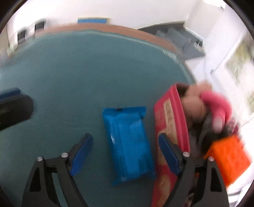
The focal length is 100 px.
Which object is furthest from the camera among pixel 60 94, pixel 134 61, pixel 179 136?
pixel 134 61

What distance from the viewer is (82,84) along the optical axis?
159mm

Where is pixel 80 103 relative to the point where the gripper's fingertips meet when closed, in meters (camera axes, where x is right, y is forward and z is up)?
(-0.069, 0.012, 0.045)

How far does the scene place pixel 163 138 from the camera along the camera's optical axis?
10.0 centimetres

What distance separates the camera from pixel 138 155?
0.101 metres

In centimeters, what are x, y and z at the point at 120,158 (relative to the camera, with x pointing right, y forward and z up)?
(-0.5, 9.7, -5.4)

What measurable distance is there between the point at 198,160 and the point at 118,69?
0.679 ft

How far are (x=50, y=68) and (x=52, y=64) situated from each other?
17 millimetres

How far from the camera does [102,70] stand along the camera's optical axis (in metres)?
0.188

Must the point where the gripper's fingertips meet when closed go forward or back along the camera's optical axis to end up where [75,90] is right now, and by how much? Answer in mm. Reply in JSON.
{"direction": "forward", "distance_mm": 21}

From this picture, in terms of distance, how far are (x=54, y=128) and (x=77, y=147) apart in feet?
0.211

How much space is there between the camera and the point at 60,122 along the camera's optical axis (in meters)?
0.118

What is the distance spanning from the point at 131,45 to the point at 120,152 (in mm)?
326

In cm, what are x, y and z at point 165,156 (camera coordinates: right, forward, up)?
(4.3, 8.6, -4.9)

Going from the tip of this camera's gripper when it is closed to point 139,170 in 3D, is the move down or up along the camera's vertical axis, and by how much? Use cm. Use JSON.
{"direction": "down", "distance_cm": 3.2}

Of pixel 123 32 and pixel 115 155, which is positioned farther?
pixel 123 32

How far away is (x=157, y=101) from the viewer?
0.177 meters

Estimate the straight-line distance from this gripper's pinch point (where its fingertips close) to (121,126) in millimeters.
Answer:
23

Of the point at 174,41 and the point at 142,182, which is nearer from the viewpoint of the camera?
the point at 142,182

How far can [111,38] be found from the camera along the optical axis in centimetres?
29.0

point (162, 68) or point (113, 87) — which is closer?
point (113, 87)

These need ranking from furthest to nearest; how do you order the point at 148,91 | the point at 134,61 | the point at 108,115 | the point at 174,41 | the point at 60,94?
the point at 174,41
the point at 134,61
the point at 148,91
the point at 60,94
the point at 108,115

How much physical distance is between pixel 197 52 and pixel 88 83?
4.568ft

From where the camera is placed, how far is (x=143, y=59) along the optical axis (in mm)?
248

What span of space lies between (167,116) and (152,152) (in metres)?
0.055

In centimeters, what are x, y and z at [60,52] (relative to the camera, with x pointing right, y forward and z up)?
(-18.5, 20.0, 16.1)

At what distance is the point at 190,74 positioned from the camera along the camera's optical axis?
0.941 ft
